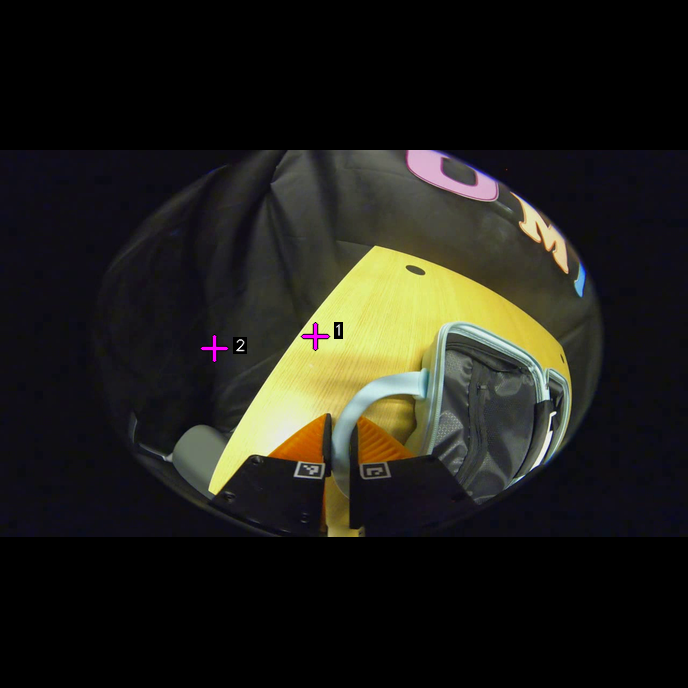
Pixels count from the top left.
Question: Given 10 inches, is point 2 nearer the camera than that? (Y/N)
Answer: N

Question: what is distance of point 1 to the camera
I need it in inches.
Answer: 8.6 inches

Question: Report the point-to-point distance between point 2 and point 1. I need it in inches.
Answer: 19.3 inches

